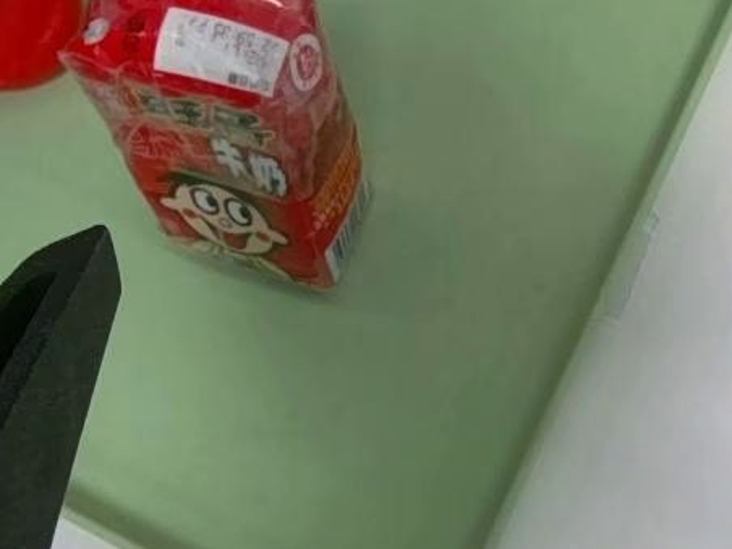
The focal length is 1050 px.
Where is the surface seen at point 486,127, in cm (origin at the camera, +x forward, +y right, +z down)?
(29.5, 3.4, -4.1)

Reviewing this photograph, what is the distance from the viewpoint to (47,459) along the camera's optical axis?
3.85 inches

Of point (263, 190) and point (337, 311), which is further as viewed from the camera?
point (337, 311)

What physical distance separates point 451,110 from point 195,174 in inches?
3.26

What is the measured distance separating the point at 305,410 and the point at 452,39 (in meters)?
0.113

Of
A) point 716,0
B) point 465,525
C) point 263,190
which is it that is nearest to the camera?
point 263,190

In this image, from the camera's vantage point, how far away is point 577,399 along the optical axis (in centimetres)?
27.5

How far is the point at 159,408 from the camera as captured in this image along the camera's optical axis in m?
0.290

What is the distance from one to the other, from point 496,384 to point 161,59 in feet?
0.402

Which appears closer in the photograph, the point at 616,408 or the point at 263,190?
the point at 263,190

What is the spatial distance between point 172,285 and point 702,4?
169mm

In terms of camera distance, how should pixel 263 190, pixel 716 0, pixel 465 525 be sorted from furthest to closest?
1. pixel 716 0
2. pixel 465 525
3. pixel 263 190

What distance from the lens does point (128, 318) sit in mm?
298

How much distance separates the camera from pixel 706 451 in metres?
0.266

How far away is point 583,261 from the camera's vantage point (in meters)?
0.281

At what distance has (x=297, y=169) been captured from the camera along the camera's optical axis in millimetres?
230

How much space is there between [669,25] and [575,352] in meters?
0.098

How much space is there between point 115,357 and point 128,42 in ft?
0.361

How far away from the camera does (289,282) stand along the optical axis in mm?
293

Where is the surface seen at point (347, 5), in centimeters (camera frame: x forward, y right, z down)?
(31.1, -0.5, -7.9)

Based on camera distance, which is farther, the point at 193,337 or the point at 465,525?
the point at 193,337

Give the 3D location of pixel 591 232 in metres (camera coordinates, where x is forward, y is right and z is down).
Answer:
(0.283, 0.061, -0.011)

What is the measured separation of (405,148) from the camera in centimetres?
29.7
